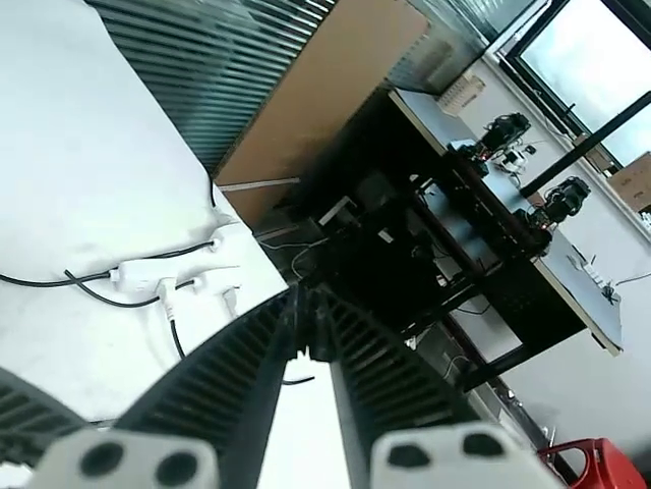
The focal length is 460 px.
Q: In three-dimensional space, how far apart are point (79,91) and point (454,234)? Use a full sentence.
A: The direct distance between point (79,91) and point (454,234) works out to 1.34 m.
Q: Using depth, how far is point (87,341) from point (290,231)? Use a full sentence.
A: Measured point to point, point (87,341) and point (290,231) are 1.88 m apart.
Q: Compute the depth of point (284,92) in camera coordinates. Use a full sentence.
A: Looking through the camera, point (284,92) is about 1.41 m away.
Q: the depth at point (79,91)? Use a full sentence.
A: From the viewpoint of this photo, point (79,91) is 0.62 m away.
